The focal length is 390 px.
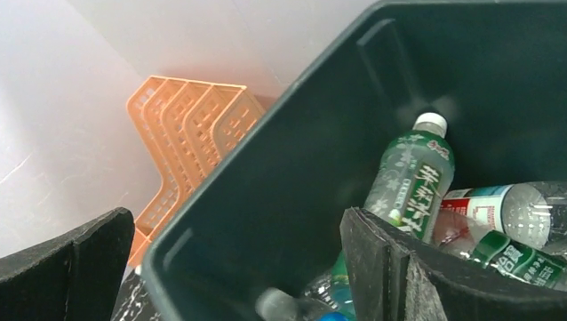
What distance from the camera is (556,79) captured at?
283 millimetres

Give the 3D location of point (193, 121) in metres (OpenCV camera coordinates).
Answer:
(-0.138, -0.059, 0.578)

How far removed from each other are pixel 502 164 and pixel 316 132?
183mm

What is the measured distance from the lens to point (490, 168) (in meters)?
0.40

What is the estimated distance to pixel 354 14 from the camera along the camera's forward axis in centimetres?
38.8

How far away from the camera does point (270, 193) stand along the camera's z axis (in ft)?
1.14

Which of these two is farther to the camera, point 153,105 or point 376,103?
point 153,105

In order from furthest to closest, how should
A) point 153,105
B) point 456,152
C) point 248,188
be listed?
point 153,105, point 456,152, point 248,188

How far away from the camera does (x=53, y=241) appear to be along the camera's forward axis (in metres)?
0.10

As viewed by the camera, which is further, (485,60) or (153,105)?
(153,105)

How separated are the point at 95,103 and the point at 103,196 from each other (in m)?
0.20

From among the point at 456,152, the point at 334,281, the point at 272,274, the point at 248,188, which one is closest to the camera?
the point at 334,281

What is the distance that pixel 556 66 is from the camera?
0.28m

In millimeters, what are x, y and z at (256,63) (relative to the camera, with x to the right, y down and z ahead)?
(-40, -137, 549)

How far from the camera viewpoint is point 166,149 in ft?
2.37

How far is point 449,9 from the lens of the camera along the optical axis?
301mm

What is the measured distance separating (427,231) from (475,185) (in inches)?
5.91

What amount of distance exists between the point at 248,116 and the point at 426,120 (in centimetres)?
24.4

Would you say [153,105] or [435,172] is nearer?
[435,172]

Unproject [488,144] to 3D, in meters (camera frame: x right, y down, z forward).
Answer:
(0.192, -0.015, 0.377)

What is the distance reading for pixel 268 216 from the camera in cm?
35.1

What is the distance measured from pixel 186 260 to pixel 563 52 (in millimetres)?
305

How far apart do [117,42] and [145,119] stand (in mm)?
187
